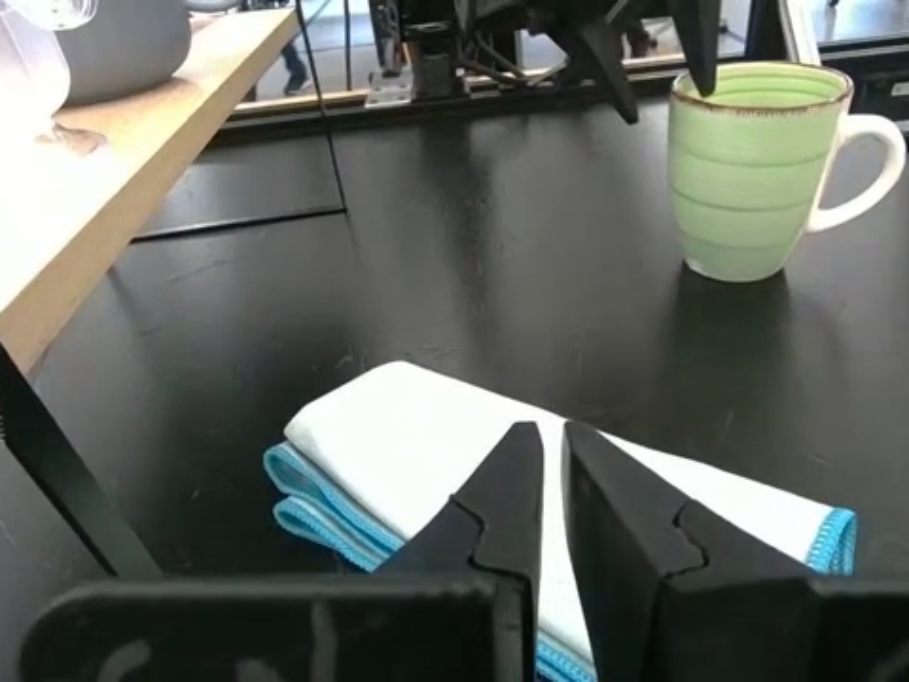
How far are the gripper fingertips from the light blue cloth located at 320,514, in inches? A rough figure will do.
My estimate: 6 in.
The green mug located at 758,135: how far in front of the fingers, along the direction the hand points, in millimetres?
Something like 215 mm.
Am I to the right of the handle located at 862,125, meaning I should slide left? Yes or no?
No.
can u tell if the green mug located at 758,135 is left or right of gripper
From what I can see, right.
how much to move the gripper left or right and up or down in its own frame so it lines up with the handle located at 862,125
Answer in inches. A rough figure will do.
You'd move 7 in right and 2 in up.
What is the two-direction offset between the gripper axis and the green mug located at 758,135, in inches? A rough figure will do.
It's 5 in right and 2 in up.
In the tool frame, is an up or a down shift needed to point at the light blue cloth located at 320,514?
Move the gripper down.
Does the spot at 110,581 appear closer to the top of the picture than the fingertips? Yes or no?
No.
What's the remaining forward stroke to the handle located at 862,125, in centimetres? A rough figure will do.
About 23 cm, forward only.
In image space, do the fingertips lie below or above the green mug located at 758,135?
The fingertips appear below the green mug located at 758,135 in the shot.
